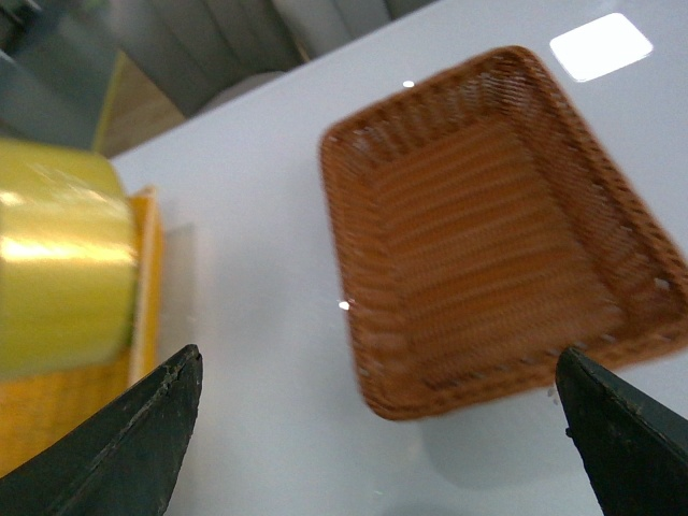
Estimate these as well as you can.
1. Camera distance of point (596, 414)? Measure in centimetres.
8 centimetres
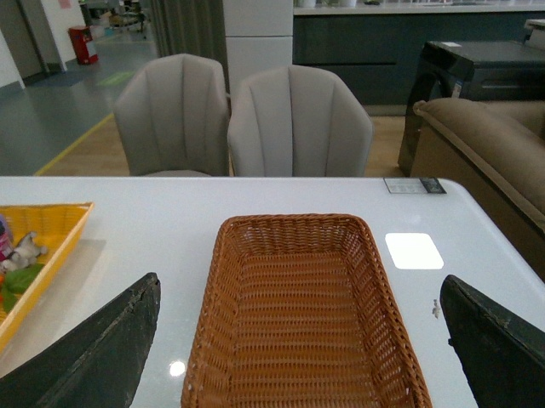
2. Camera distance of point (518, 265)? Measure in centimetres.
59 centimetres
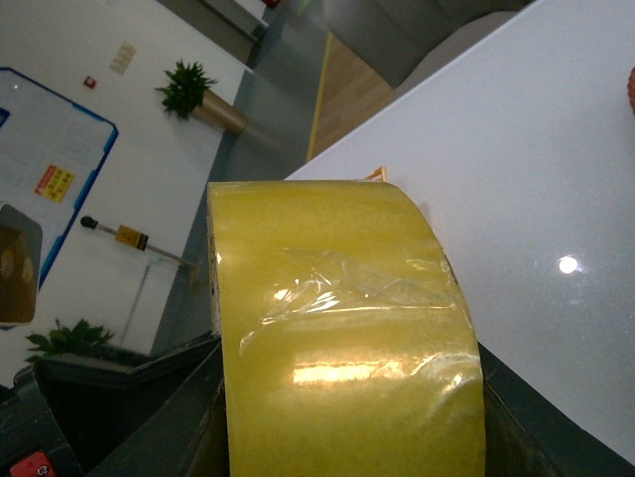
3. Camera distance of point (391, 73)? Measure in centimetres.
125 centimetres
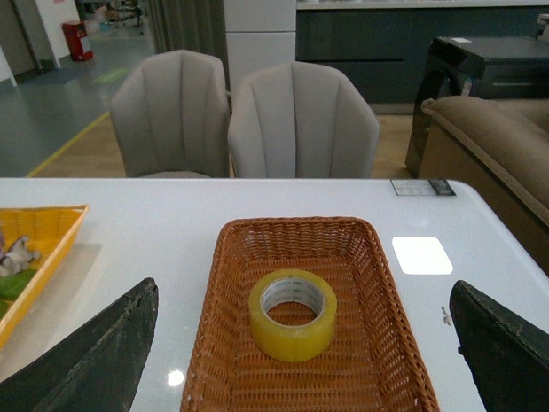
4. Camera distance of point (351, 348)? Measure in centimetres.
45 centimetres
